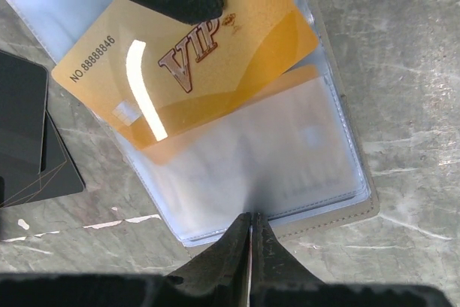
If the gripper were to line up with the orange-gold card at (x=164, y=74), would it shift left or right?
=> left
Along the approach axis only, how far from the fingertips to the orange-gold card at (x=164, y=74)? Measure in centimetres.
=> 2.3
